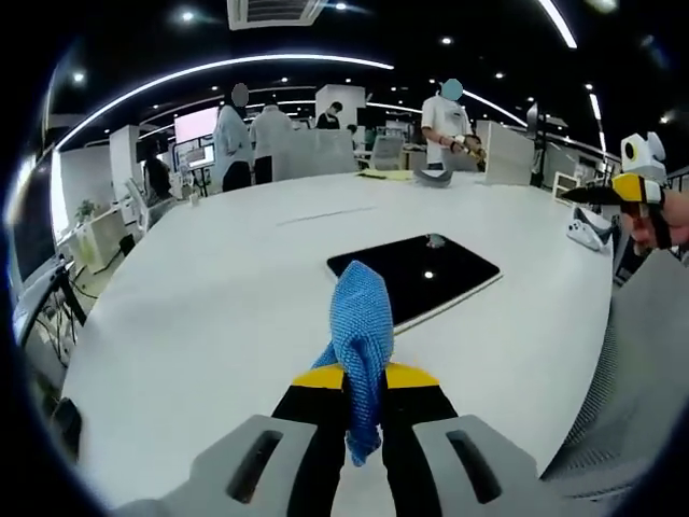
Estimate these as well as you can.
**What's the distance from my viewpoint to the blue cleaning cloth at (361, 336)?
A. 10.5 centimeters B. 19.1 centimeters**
A.

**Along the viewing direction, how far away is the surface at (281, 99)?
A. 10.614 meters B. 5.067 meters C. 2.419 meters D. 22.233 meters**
B.

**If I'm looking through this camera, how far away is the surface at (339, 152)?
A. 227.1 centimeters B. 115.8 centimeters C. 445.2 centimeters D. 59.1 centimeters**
B.

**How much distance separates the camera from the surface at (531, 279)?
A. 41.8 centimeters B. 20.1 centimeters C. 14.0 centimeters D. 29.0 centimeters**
D.

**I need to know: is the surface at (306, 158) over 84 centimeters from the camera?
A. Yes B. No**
A.

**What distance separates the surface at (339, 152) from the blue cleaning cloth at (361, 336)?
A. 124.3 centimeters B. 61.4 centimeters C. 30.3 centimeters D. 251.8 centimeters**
A.

